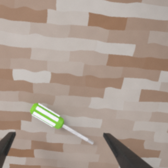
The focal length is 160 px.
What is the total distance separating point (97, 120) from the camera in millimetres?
227

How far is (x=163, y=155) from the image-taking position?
0.842ft

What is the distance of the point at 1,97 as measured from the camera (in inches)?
7.74

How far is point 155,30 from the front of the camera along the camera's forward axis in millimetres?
219

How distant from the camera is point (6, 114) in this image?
202 millimetres

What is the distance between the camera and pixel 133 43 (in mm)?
217

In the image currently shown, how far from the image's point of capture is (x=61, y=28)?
197 millimetres

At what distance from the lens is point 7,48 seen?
18.8cm

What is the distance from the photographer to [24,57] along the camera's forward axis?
194 millimetres

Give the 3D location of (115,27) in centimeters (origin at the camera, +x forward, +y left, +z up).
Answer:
(20.9, -3.4, 6.7)
